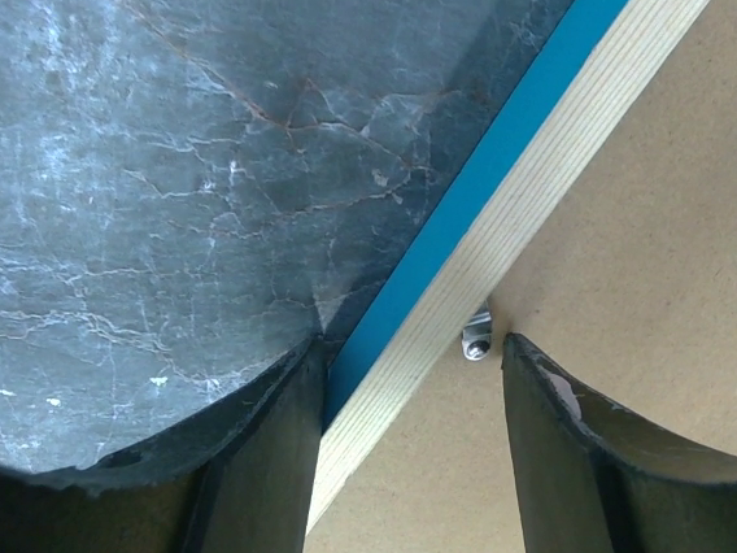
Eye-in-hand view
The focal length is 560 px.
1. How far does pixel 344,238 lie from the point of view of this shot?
Approximately 137 millimeters.
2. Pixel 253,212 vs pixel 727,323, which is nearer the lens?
The nearer one is pixel 253,212.
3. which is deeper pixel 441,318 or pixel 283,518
Pixel 441,318 is farther.
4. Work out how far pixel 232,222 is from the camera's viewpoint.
About 132 millimeters.
